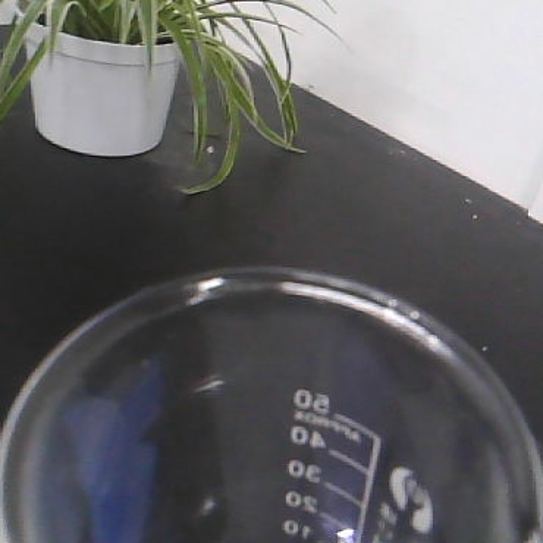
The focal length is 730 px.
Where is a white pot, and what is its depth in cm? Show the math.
Position in the image: (100, 101)
Edge pixels: (32, 89), (169, 103)
Span in pixels = √((169 - 32)² + (103 - 89)²) = 138 px
Physical span ≈ 14.7 cm
Distance from the camera = focal length · physical span / span in pixels = 730 · 14.7 / 138 = 77.8 cm
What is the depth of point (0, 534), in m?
0.080
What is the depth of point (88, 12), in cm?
71.0
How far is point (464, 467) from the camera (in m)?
0.097
